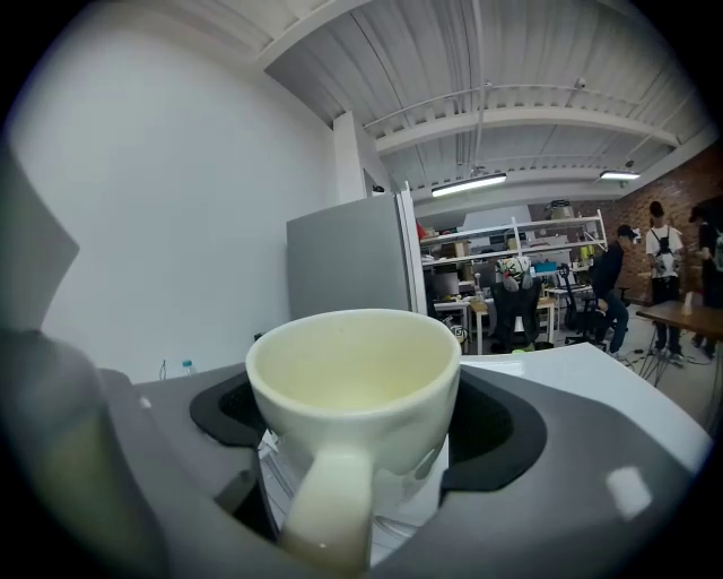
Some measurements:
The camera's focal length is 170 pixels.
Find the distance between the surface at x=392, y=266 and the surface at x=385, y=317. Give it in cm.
~48.1 cm.
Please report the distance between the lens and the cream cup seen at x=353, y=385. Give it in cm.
~11.2 cm.
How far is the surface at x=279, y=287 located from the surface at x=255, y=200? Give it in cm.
~43.7 cm.
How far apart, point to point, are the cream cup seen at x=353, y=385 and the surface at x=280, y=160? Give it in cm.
~118.1 cm.
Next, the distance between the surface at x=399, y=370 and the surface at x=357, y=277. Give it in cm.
~51.7 cm.
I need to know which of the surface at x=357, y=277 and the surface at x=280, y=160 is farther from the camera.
The surface at x=280, y=160.
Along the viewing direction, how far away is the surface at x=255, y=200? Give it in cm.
~69.3 cm.
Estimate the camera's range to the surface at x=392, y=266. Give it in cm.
~57.2 cm.
